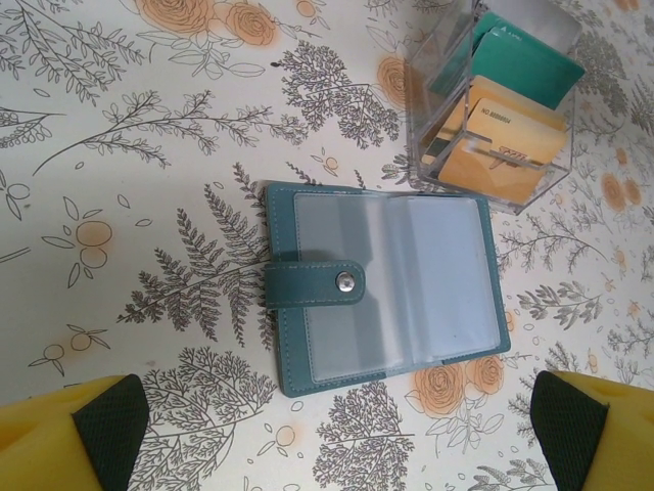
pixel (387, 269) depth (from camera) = 0.219m
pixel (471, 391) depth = 0.242m
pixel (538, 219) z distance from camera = 0.314m
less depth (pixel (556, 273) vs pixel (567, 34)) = pixel (567, 34)
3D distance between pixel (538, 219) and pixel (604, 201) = 0.113m
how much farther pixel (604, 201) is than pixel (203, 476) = 0.210m
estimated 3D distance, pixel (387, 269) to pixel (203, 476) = 0.130m
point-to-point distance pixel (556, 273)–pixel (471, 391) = 0.132m
